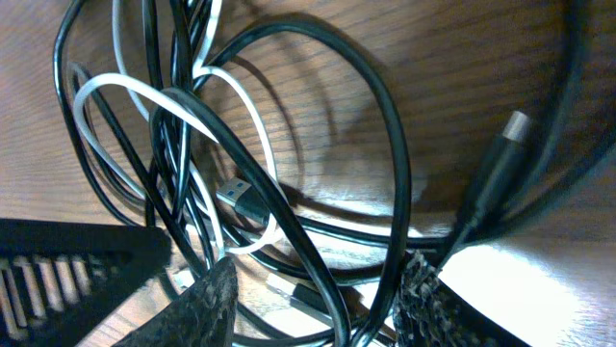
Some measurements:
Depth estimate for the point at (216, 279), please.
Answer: 0.078 m or so.
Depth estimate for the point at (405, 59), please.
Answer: 0.096 m or so.
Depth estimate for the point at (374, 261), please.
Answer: 0.120 m or so.
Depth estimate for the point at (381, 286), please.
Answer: 0.096 m or so.
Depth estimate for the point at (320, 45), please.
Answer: 0.108 m or so.
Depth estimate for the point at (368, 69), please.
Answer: 0.100 m or so.
